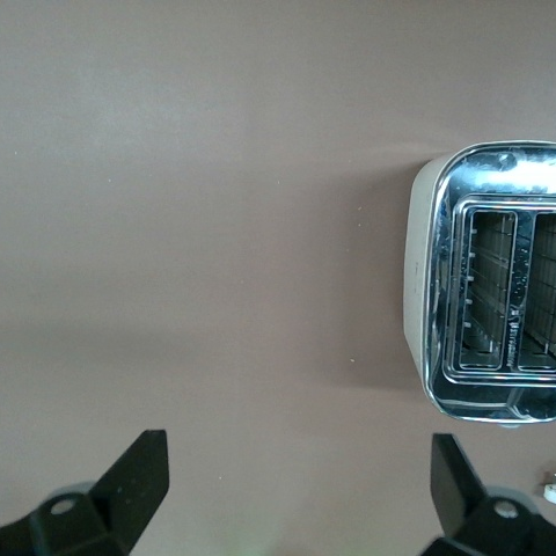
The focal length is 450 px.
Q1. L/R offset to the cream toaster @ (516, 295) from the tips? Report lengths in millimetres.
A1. Right 169 millimetres

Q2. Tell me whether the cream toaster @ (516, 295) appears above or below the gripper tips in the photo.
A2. Above

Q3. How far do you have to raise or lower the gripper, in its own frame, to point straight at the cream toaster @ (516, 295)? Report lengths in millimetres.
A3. Up 21 millimetres

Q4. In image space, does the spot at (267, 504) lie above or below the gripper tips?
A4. Below

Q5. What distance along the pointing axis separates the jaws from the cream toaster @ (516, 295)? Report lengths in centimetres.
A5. Around 21.9 centimetres

